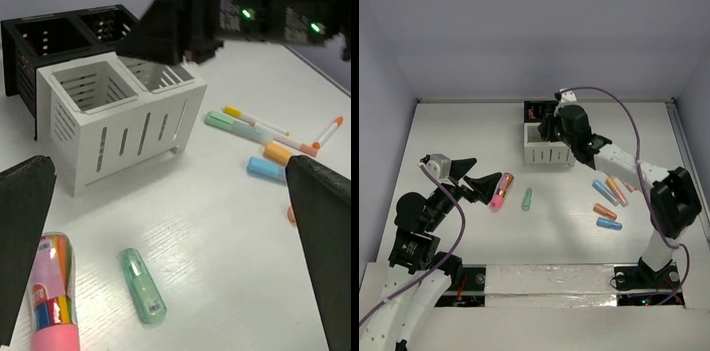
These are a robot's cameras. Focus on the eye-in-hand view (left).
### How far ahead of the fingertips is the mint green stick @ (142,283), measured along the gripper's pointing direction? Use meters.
Along the tool axis, the mint green stick @ (142,283) sits beyond the tool tip by 0.050 m.

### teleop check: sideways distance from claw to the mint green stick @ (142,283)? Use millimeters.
Centering the tool tip on the mint green stick @ (142,283) calls for a sideways translation of 40 mm left.

